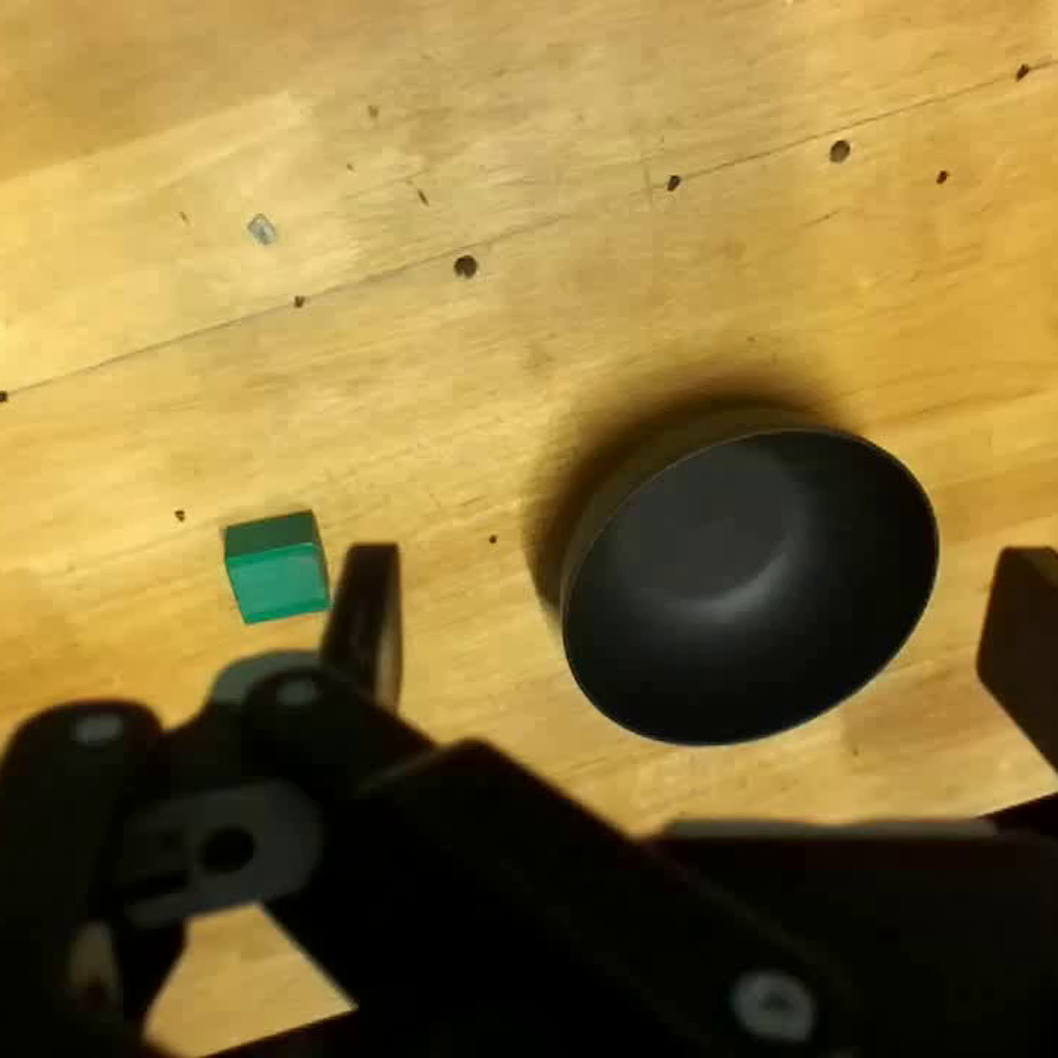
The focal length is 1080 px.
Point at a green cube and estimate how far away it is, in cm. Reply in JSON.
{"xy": [274, 548], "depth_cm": 48.3}
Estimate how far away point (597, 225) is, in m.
0.450
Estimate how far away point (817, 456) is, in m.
0.491
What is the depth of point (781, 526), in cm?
52.5
